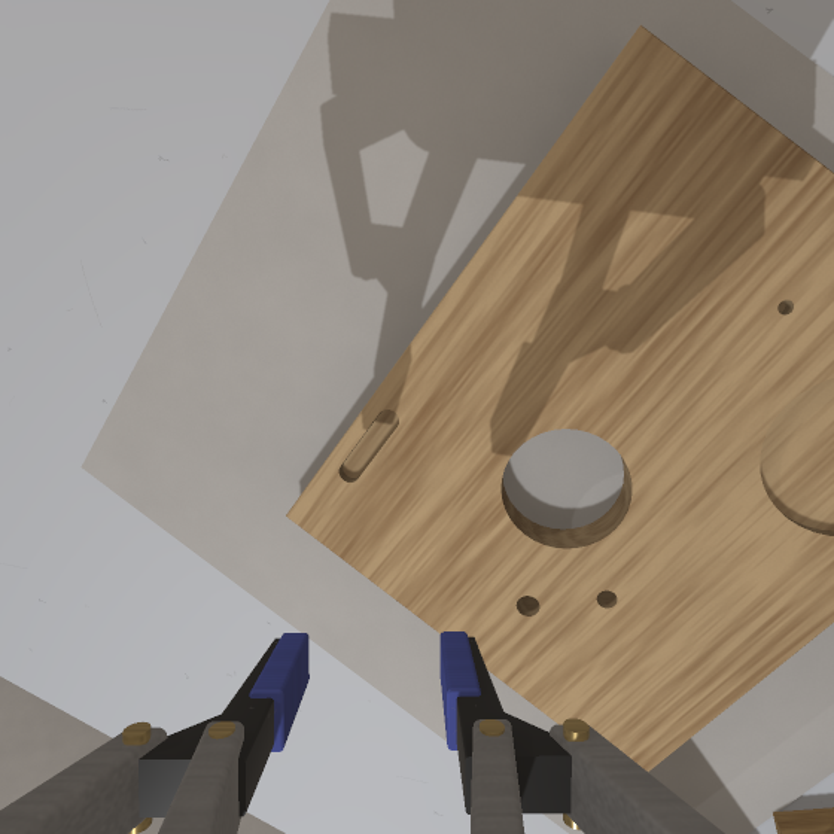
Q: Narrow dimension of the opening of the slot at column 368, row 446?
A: 8 mm
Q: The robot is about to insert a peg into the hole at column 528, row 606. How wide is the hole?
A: 9 mm
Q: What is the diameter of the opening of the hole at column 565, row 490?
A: 45 mm
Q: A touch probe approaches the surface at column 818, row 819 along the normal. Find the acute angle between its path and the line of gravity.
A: 90°
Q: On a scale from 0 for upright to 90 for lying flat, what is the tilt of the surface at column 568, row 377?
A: 90°
